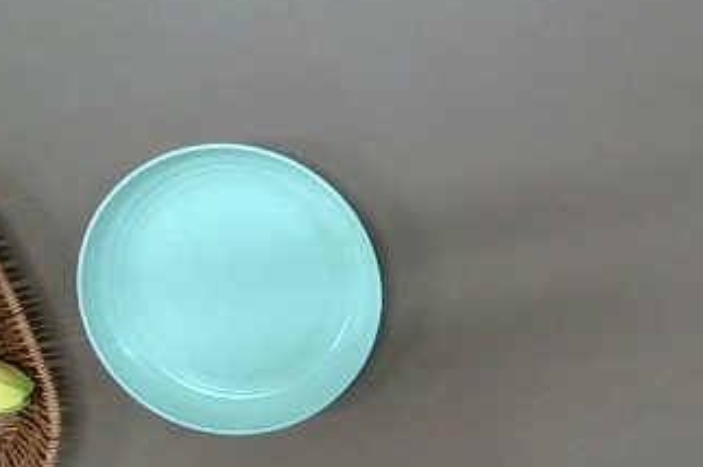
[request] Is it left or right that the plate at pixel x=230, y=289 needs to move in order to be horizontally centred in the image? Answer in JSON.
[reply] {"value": "right"}
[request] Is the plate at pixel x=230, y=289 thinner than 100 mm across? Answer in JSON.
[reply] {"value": false}
